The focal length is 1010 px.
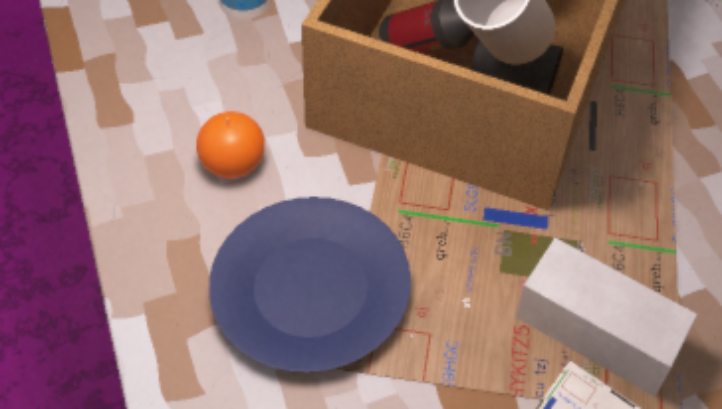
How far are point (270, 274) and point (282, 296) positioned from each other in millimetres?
29

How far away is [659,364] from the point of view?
3.137ft

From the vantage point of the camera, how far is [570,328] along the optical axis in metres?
1.004

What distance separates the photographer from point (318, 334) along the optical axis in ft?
3.396

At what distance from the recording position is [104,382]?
184.5 cm

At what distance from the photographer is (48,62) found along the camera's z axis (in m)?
2.275

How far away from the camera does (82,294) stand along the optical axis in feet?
6.375

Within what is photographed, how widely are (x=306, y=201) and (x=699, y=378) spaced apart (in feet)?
1.472

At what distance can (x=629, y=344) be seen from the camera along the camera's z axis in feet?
3.158

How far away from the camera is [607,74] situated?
1251mm

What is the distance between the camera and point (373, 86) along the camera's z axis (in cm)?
108.4

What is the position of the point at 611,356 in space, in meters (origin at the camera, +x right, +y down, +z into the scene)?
(0.248, 0.149, 0.995)

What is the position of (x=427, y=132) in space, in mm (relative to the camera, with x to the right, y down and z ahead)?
(74, -80, 1107)

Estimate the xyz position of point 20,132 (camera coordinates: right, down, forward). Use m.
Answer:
(-0.700, -0.154, 2.161)
